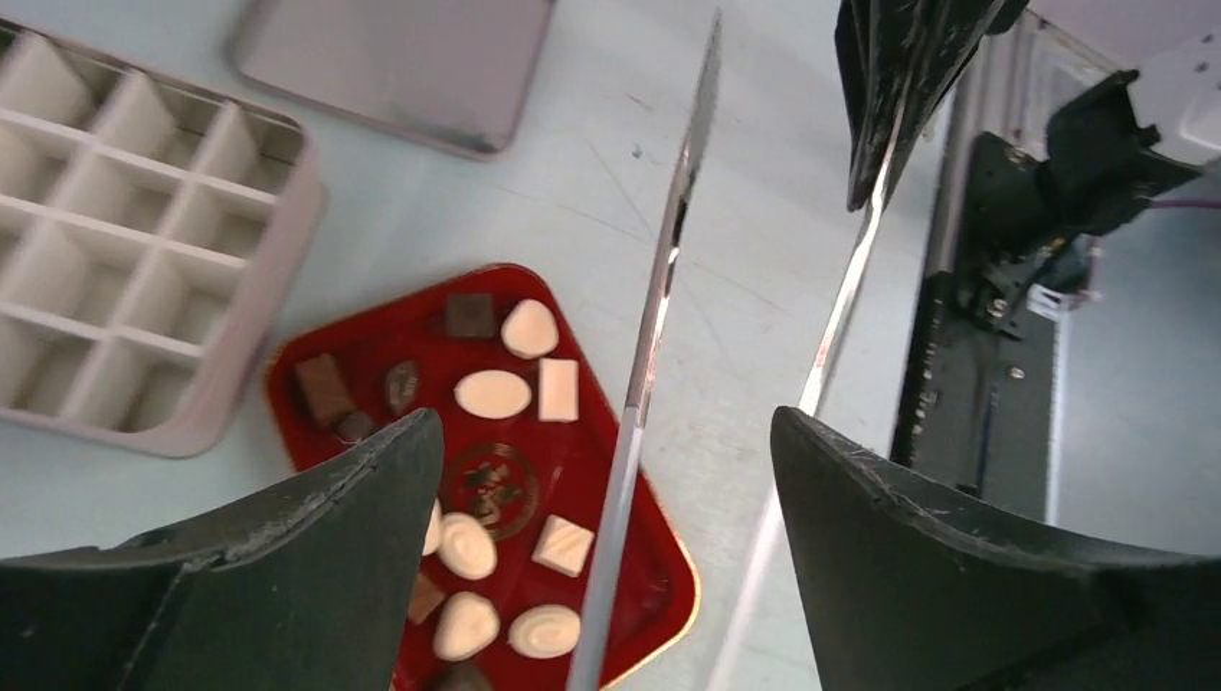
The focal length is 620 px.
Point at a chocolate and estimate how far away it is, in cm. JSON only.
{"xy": [468, 308], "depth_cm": 36.3}
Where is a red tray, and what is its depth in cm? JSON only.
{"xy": [553, 454], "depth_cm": 36.8}
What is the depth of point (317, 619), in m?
0.086
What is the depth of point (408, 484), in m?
0.123
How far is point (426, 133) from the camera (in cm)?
41.3
